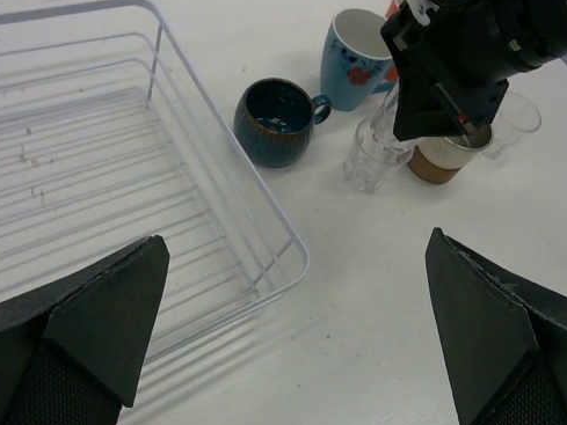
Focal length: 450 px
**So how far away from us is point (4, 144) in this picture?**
About 44.6 centimeters.

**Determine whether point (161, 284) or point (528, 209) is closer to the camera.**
The closer one is point (161, 284).

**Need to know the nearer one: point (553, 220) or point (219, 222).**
Point (219, 222) is the nearer one.

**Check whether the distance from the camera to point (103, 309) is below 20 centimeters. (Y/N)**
Y

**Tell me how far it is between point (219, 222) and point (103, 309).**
I'd say 34.0 centimeters.

